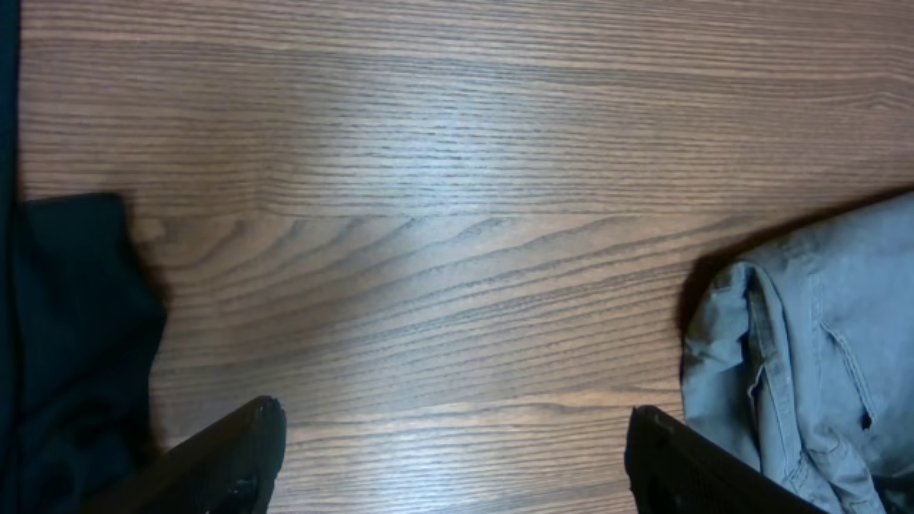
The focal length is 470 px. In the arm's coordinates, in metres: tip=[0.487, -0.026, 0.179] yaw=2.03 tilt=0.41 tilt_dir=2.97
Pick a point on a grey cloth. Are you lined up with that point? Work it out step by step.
Grey cloth: pixel (797, 356)
Spot straight below the gripper: (379, 275)
Gap right in the image ≈ 0.262 m
Gap up in the image ≈ -0.052 m
Image right, in the arm's axes = (cos(yaw), sin(yaw)) = (cos(2.03), sin(2.03)) = (-0.443, 0.896)
Image up, in the arm's axes = (-sin(yaw), cos(yaw)) = (-0.896, -0.443)
Move = gap right · image right + gap up · image up = 0.262 · (-0.443, 0.896) + (-0.052) · (-0.896, -0.443) = (-0.069, 0.258) m
Goal = tip + move = (0.487, -0.026) + (-0.069, 0.258) = (0.418, 0.232) m
Length of the move = √((-0.069)² + 0.258²) = 0.267 m
Lined up (within 0.02 m)? 0.267 ≥ 0.02, so no
